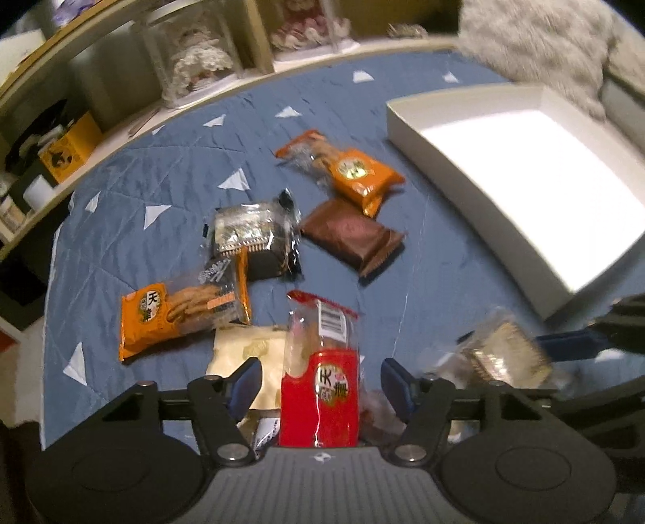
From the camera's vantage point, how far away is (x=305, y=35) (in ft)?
1.397

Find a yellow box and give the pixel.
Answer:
[68, 153]

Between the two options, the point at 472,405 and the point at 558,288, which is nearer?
the point at 472,405

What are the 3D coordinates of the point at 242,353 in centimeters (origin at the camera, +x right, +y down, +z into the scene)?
(-5.3, 4.0, 19.5)

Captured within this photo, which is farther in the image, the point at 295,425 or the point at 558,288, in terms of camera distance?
the point at 558,288

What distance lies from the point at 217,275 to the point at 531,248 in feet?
0.752

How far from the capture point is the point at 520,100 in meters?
0.316

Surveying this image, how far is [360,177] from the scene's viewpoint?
25.7 cm

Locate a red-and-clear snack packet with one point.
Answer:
(320, 387)

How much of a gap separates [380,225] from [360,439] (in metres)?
0.169

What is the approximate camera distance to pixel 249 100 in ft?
1.299

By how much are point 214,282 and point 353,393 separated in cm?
12.2

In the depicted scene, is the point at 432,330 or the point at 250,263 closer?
the point at 432,330

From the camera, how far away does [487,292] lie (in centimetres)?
21.6

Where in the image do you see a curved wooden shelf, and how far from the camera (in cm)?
[301, 65], 44.2 cm

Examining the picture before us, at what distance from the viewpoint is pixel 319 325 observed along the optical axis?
0.171m

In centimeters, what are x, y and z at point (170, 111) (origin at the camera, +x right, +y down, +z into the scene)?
(-29.2, -35.4, 45.0)

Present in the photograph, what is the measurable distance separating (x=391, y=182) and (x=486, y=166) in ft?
0.423

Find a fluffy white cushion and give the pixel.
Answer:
(535, 47)

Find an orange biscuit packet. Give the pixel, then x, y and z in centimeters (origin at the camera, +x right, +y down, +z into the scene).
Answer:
(177, 319), at (-10.3, 1.8, 19.8)

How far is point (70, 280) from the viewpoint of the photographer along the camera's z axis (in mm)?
268

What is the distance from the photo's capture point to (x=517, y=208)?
24.7 centimetres
